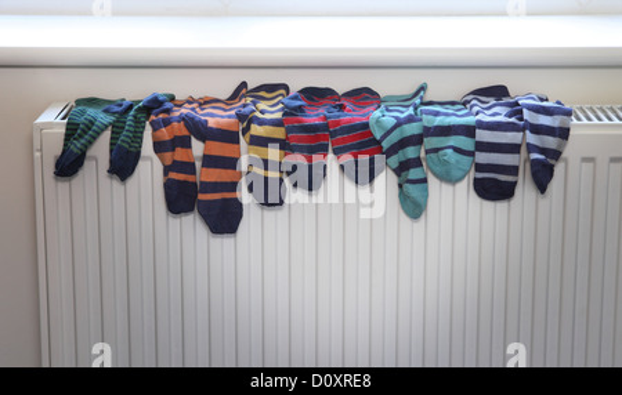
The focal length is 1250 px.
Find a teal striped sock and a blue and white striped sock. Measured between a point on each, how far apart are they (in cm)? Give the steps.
Teal striped sock: at (404, 147), depth ~ 155.4 cm
Blue and white striped sock: at (496, 141), depth ~ 154.8 cm
Gap in the image plane ~ 11.4 cm
Depth gap = 155.4 - 154.8 = 0.6 cm
Straight-line distance = sqrt(gap in the image plane**2 + depth gap**2) = sqrt(11.4**2 + 0.6**2) = 11.4 cm
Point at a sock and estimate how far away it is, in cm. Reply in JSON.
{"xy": [219, 159], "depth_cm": 156.5}
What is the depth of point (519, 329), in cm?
161.5
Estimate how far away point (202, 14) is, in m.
1.73
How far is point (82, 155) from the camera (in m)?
1.57
